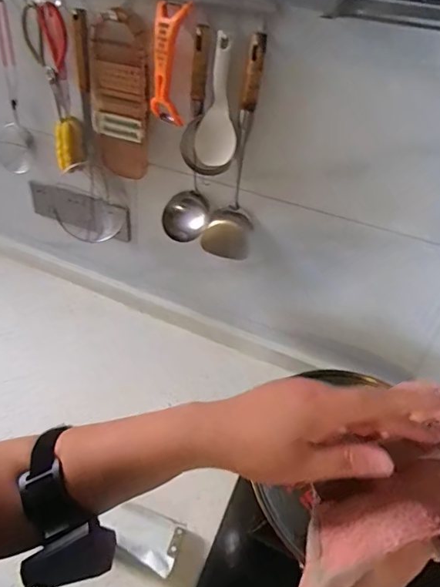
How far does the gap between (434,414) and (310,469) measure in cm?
13.4

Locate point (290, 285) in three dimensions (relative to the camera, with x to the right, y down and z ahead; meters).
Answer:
(0.142, -0.019, 0.924)

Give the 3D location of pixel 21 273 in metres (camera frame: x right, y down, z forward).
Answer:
(-0.491, -0.051, 1.077)

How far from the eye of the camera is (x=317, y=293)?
913 mm

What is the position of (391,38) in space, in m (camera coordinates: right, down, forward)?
(0.220, -0.327, 0.556)

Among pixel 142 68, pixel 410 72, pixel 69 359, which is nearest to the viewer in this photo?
pixel 410 72

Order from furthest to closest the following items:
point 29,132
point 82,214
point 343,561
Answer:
point 82,214 > point 29,132 > point 343,561

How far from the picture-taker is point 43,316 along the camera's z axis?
3.485 feet

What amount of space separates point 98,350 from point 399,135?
76.9 centimetres

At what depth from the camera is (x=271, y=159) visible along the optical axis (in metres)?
0.729

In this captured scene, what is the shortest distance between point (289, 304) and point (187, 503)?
1.376 ft

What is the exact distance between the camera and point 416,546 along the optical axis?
32.9 centimetres

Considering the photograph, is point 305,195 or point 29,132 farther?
point 29,132

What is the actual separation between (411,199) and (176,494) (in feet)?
1.977

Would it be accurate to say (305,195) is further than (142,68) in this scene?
Yes

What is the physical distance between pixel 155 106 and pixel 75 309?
1.815 feet

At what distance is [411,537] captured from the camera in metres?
0.323

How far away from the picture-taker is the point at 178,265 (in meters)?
0.952

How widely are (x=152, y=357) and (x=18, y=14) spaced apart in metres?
0.742

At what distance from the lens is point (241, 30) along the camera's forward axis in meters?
0.596

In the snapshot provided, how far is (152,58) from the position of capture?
0.658 metres

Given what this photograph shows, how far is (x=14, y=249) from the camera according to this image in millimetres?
1080

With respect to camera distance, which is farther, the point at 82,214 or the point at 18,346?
the point at 18,346
